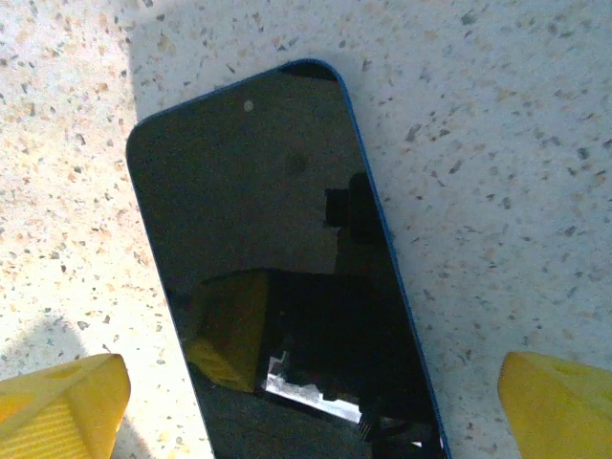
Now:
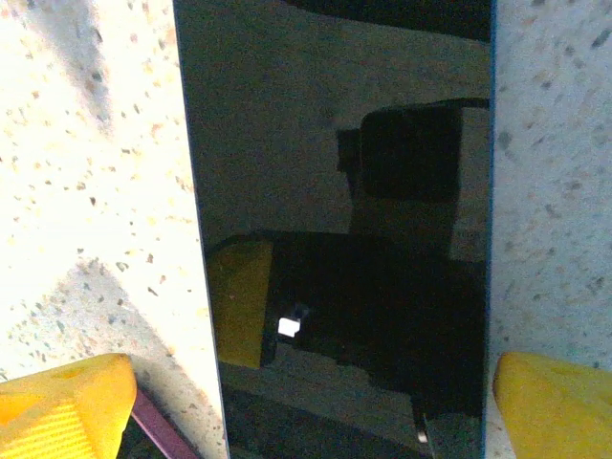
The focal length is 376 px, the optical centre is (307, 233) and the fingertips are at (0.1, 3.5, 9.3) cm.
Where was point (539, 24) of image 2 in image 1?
[411, 154]
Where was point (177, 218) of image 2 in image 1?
[132, 286]
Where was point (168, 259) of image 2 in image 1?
[122, 321]
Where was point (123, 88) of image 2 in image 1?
[98, 180]
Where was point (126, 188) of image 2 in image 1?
[92, 259]
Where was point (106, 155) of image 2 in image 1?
[78, 231]
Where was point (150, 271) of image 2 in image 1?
[106, 330]
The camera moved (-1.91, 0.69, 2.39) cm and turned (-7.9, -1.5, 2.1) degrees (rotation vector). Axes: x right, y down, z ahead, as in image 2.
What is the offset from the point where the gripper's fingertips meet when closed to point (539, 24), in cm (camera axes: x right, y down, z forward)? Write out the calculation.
In image 1: (411, 154)
Lens distortion: small
Corrected for the turn = (411, 154) rotated by (7.9, 1.5, -2.1) degrees = (422, 93)
Parallax in x = 422 - 539 = -117 px
Pixels from centre = 422 - 307 = 115 px
Depth = (focal length * move right - pixels from centre * move ahead) / parallax = (376 * (-1.91) - 115 * 2.39) / (-117) = (-718.16 - 274.85) / (-117) = -993.01 / (-117) = 8.5 cm
Right of the camera = (x - centre x) * depth / focal length = (539 - 307) * 8.5 / 376 = 5.2 cm
Down from the camera = (y - centre y) * depth / focal length = (24 - 233) * 8.5 / 376 = -4.7 cm
Offset = (right, down, depth) - fingertips = (5.2, -4.7, 8.5) - (0.1, 3.5, 9.3) = (5.1, -8.2, -0.8) cm
Would closing now pinch that exact spot? no
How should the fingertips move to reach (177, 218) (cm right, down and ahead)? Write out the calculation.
In image 1: (132, 286)
Lens distortion: small
Corrected for the turn = (132, 286) rotated by (7.9, 1.5, -2.1) degrees = (147, 240)
Parallax in x = 147 - 177 = -30 px
Pixels from centre = 147 - 307 = -160 px
Depth = (focal length * move right - pixels from centre * move ahead) / parallax = (376 * (-1.91) - (-160) * 2.39) / (-30) = (-718.16 - (-382.4)) / (-30) = -335.76 / (-30) = 11.2 cm
Right of the camera = (x - centre x) * depth / focal length = (177 - 307) * 11.2 / 376 = -3.9 cm
Down from the camera = (y - centre y) * depth / focal length = (218 - 233) * 11.2 / 376 = -0.4 cm
Offset = (right, down, depth) - fingertips = (-3.9, -0.4, 11.2) - (0.1, 3.5, 9.3) = (-4.0, -3.9, 1.9) cm
Would closing now pinch that exact spot? no
